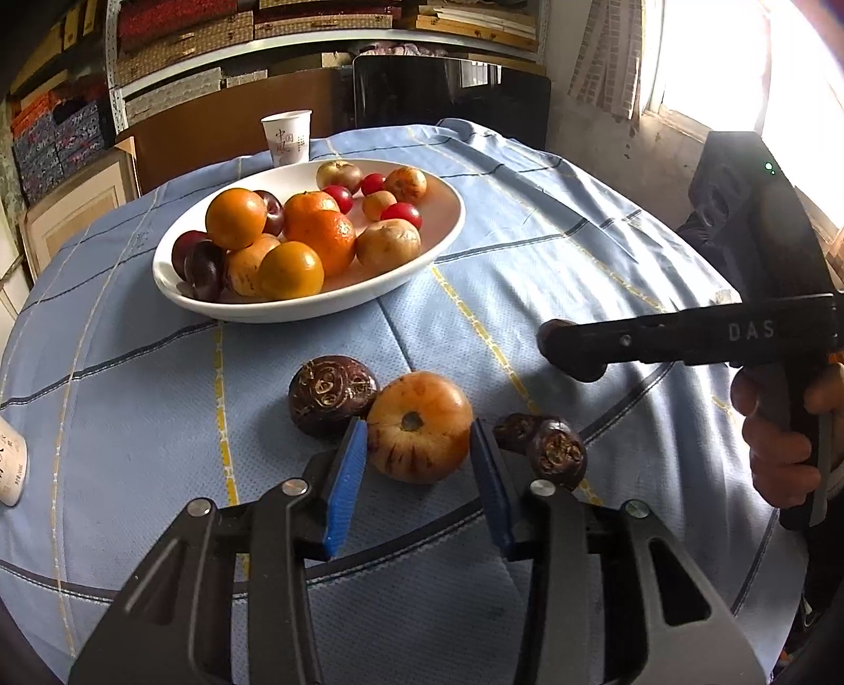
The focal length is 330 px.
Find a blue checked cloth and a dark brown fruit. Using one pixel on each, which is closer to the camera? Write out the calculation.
Blue checked cloth: at (528, 253), depth ≈ 26.1 cm
Dark brown fruit: at (333, 403), depth ≈ 13.4 cm
Comparison: 13.4 < 26.1
Closer: dark brown fruit
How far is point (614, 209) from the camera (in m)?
0.340
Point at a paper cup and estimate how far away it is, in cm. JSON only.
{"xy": [286, 137], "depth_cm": 34.8}
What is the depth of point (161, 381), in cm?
15.6
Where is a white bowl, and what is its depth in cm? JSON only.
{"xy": [449, 237], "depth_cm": 19.5}
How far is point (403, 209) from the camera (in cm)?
22.7
